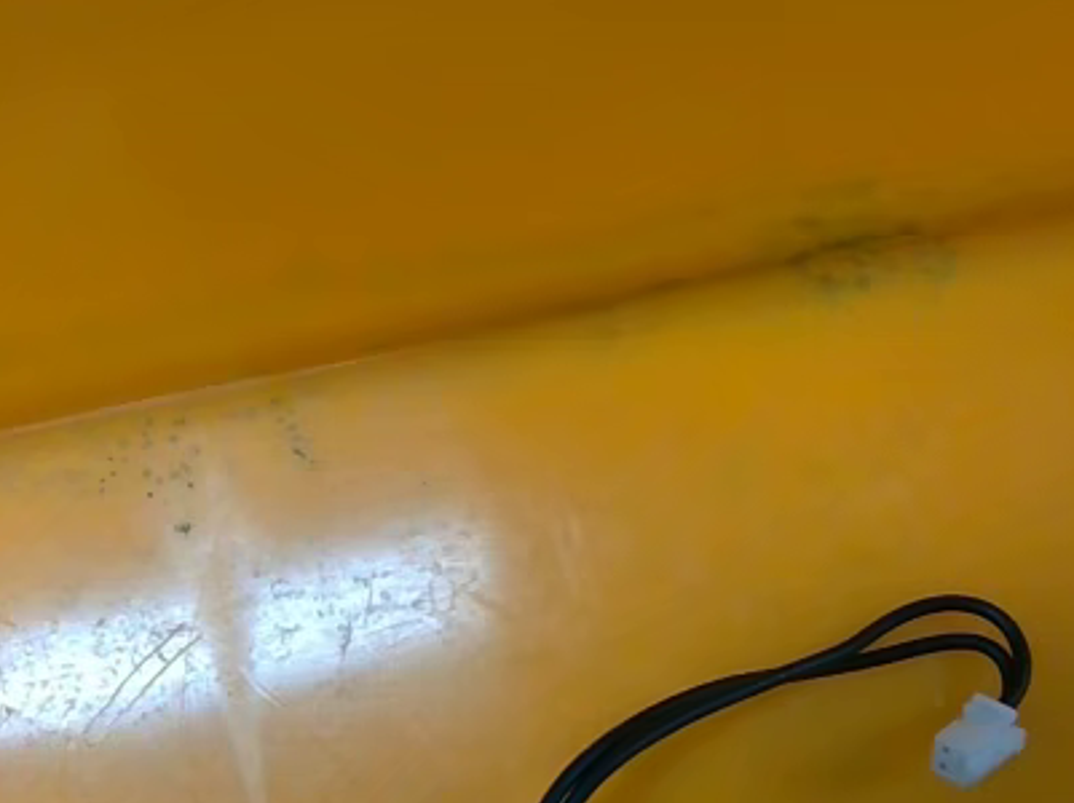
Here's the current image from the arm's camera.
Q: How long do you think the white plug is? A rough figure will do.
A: 1 cm
